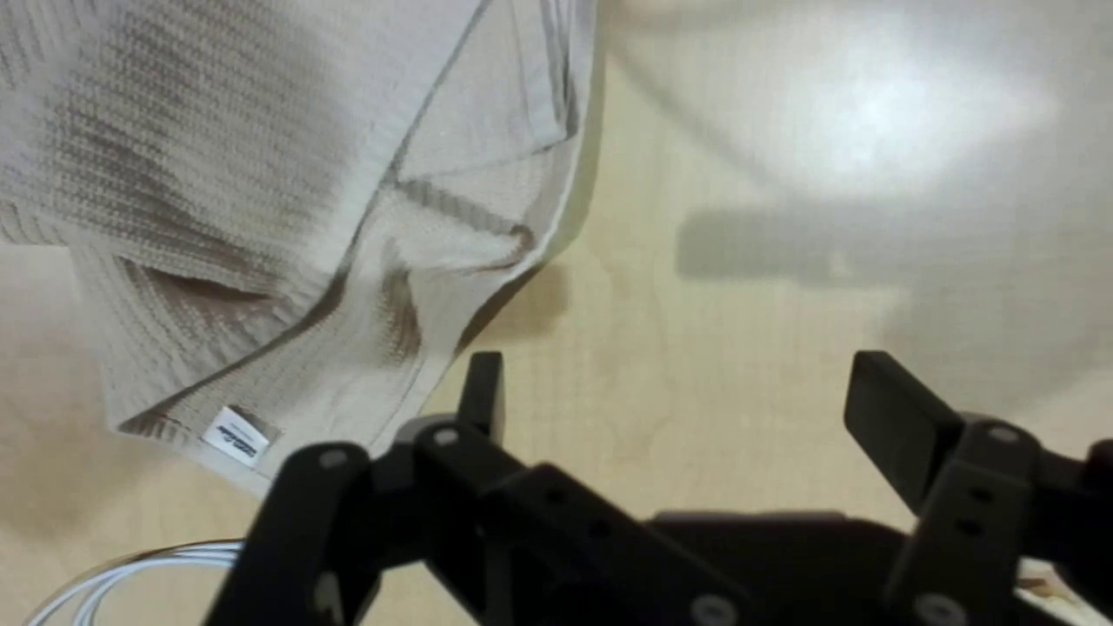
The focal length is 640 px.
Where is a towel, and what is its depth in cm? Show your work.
Position in the image: (262, 130)
Edge pixels: (26, 245), (560, 245)
Size in pixels = 560 - 26 = 534 px
Real size ~ 21.0 cm
Depth = focal length * real size / size in pixels = 640 * 21.0 / 534 = 25.2 cm
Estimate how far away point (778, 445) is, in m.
0.30
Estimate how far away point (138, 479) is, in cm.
29.0
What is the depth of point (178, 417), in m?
0.28
